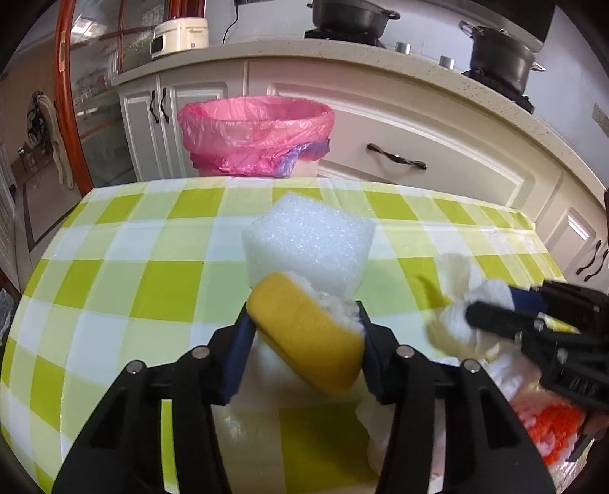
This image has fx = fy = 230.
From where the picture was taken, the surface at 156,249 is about 188 millimeters away.
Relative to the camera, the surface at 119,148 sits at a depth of 1163 millimeters.
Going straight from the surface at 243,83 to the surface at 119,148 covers 1402 millimeters.
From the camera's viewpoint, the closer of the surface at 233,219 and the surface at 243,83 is the surface at 233,219.
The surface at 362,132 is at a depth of 426 millimeters.
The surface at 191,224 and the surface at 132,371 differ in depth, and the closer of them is the surface at 132,371.
